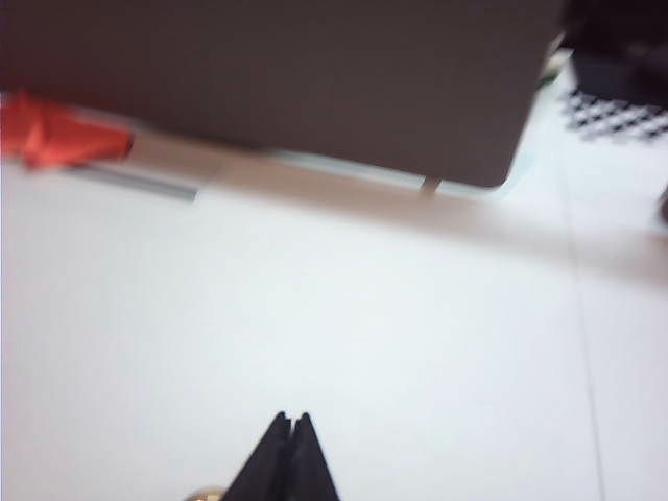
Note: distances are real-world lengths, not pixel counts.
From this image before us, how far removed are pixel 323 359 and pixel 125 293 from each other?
0.797ft

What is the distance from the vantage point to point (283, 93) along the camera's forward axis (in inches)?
25.99

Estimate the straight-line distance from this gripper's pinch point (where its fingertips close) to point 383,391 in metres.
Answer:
0.392

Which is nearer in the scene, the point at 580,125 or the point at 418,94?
the point at 418,94

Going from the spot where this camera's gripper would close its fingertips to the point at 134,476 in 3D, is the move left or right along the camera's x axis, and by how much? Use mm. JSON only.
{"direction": "left", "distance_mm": 163}

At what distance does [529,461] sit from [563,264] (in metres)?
0.291

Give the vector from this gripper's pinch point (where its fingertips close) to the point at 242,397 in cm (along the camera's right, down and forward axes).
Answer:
(-8.5, 10.5, 36.2)

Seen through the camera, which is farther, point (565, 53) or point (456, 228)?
point (565, 53)

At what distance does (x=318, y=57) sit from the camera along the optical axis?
0.611 metres

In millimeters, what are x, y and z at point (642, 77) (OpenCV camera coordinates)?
(690, -391, 1085)

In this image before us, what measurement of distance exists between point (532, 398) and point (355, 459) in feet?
0.627

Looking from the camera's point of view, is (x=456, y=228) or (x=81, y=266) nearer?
(x=81, y=266)

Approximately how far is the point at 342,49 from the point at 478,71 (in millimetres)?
168

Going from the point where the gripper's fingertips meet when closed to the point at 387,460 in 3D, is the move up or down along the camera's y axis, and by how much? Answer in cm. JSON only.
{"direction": "down", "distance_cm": 15.0}

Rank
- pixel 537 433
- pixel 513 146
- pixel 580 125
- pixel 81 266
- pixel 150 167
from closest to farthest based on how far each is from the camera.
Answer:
pixel 537 433
pixel 81 266
pixel 513 146
pixel 150 167
pixel 580 125

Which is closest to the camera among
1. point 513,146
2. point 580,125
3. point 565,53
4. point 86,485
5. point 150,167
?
point 86,485

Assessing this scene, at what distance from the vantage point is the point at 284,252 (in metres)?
0.615

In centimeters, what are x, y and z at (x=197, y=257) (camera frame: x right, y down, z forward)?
(-17.9, 1.0, 59.9)

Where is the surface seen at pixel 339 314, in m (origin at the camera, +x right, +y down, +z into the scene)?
(0.000, 0.075, 0.541)

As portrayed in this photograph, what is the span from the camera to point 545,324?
0.549 metres

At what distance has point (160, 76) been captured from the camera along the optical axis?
0.696 metres

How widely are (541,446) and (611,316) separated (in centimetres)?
21.0

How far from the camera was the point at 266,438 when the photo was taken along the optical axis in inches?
3.36

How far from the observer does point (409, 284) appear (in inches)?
22.97

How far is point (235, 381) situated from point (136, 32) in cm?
50.0

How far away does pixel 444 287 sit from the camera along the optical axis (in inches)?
22.99

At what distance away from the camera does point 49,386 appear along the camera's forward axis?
1.491 feet
